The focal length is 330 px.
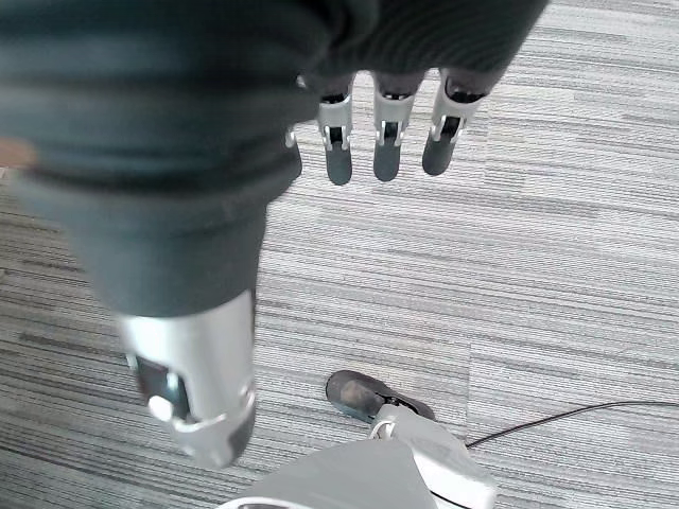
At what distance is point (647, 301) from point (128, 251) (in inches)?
28.08

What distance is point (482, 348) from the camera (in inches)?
20.67

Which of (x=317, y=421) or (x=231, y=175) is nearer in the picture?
(x=231, y=175)

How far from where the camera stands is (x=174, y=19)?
4.3 cm

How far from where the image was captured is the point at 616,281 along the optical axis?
533 mm

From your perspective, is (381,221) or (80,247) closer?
(80,247)

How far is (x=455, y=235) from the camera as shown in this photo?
0.57 m

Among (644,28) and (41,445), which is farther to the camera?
(644,28)

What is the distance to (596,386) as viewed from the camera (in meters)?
0.50

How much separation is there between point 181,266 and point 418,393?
20.46 inches

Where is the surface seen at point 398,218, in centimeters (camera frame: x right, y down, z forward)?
(13.2, -9.2, 59.1)

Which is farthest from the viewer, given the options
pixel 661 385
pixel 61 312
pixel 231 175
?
pixel 61 312

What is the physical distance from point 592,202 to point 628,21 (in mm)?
421

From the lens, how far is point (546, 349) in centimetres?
51.8

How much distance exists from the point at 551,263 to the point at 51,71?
649 mm

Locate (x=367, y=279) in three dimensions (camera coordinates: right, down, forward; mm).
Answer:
(75, 15, 567)

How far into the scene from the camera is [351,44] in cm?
7.3

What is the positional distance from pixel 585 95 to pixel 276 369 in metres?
0.75

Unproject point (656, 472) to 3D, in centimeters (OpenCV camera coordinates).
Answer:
(47.8, 29.0, 46.9)

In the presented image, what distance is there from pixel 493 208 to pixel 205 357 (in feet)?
2.00

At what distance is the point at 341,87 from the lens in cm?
12.9

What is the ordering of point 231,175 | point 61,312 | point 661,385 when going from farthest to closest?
point 61,312 > point 661,385 > point 231,175

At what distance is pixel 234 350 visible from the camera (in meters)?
0.09
